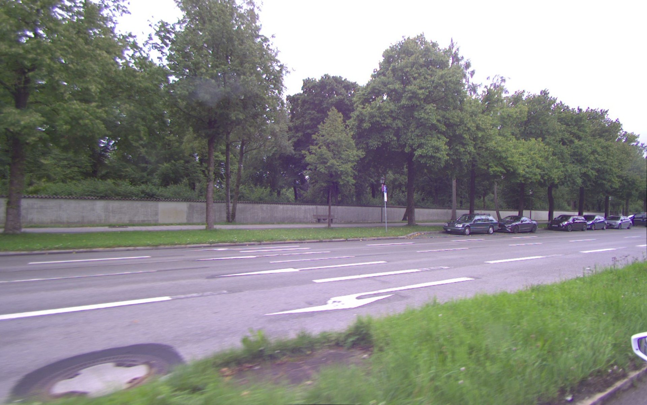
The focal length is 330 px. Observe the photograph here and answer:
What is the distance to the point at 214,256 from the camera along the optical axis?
10.2 metres

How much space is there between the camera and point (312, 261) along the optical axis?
8.95m

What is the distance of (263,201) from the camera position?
3105 centimetres

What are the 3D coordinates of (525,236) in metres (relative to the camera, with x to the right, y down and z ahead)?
(11.45, 1.75, 18.99)

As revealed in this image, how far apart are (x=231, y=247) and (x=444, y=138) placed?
53.2 feet

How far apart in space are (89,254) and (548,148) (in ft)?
105

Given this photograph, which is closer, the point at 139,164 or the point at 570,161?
the point at 570,161

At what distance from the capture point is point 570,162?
32.6 m

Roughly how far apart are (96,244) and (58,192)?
15.4 m

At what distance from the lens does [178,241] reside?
45.8 ft

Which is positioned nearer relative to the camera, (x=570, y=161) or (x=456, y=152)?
(x=456, y=152)

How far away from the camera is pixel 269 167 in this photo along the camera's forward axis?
3732 cm

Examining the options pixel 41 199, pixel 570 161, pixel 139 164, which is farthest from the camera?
pixel 139 164

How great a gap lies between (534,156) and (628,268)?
80.7 ft

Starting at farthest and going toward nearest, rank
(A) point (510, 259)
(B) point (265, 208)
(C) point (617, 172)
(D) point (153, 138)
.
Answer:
(C) point (617, 172) → (B) point (265, 208) → (D) point (153, 138) → (A) point (510, 259)

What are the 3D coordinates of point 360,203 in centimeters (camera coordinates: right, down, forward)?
(385, -21, 3710)

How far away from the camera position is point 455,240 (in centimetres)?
1622

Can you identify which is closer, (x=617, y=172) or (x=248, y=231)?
(x=248, y=231)

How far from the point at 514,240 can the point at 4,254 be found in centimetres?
2060

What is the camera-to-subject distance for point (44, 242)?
11926 mm

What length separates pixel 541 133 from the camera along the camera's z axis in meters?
34.5

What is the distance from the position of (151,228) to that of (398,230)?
14.2m

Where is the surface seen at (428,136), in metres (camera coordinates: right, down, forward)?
(6.80, -4.34, 22.00)
